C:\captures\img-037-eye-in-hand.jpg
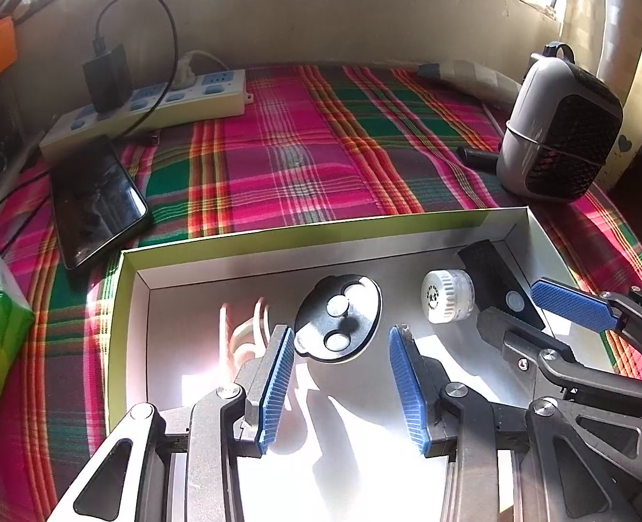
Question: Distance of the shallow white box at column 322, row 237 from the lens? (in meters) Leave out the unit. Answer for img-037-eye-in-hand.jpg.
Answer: 0.146

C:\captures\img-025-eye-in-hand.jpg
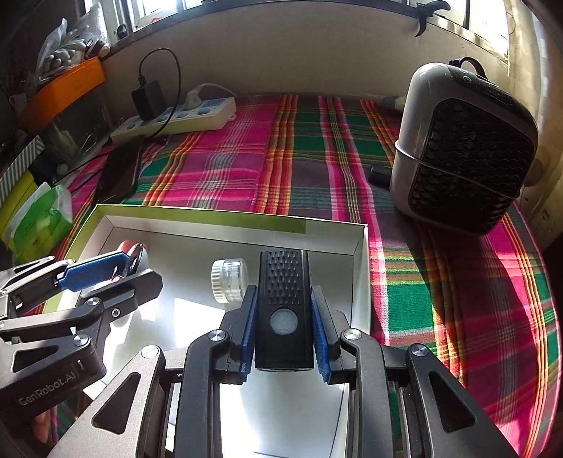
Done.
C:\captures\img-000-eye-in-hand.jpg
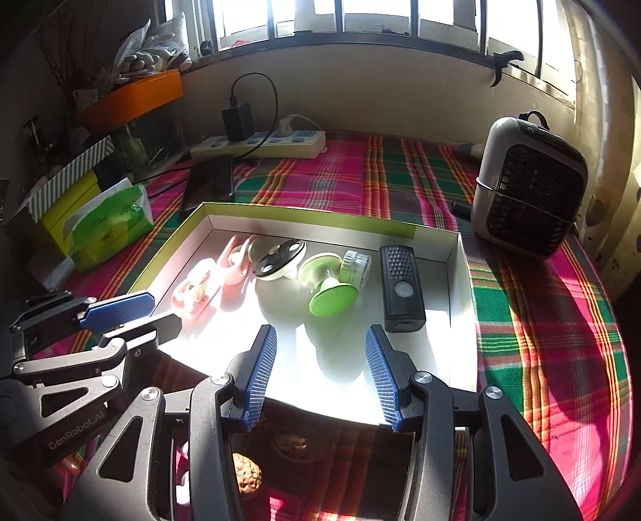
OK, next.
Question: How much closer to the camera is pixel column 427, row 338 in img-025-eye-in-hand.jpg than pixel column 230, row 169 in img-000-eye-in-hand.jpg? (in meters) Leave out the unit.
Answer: 0.218

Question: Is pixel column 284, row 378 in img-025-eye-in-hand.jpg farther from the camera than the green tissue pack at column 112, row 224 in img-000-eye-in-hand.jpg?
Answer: no

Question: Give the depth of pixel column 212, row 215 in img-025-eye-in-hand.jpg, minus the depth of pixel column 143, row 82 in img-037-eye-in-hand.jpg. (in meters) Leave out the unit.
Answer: -0.156

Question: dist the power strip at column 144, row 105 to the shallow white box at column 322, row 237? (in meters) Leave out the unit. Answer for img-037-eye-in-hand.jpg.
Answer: 0.245

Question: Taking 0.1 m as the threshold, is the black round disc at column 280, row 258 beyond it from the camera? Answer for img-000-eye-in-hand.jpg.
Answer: yes

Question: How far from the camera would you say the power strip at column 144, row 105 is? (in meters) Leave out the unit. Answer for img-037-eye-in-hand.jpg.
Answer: 0.233

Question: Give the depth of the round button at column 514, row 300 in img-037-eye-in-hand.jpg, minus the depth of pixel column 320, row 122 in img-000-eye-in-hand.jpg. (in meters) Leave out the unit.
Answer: -0.306

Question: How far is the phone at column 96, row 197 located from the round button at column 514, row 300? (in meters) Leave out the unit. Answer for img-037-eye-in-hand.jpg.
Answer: 0.288

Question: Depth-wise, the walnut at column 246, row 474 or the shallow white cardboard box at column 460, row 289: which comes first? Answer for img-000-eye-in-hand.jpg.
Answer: walnut

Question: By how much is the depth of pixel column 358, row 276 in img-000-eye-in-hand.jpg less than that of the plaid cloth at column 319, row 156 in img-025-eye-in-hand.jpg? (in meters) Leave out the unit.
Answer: 0.067

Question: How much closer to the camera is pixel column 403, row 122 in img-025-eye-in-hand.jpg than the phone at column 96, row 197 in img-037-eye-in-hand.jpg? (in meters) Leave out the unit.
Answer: 0.049

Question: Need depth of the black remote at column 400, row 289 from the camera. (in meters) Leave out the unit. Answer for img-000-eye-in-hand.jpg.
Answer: 0.158

